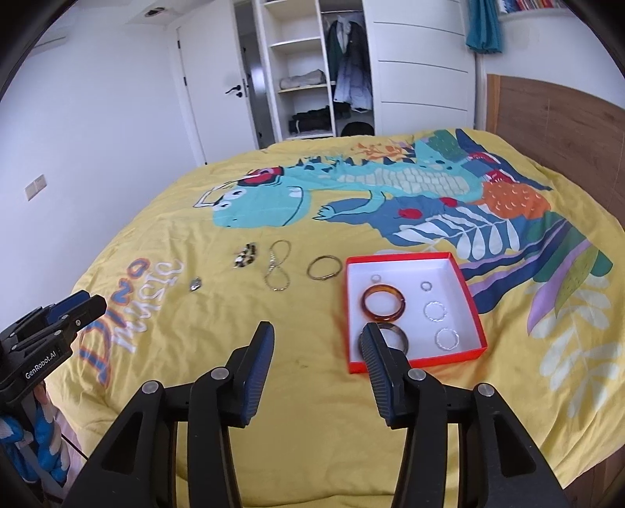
[INFO] the spot at pixel (141, 312) depth value: 42.7 cm
[INFO] range the red box at (470, 306) to the spot at pixel (510, 256): 20.9 cm
[INFO] more distant of the spot at pixel (281, 367) / the spot at pixel (412, 297): The spot at pixel (412, 297)
[INFO] the spot at pixel (510, 256) range from camera: 40.4 cm
[INFO] the red box at (470, 306) range from camera: 33.0 cm
[INFO] depth at the spot at pixel (265, 105): 169.2 cm
[INFO] d(the spot at pixel (327, 265), the spot at pixel (265, 105)): 188.9 cm
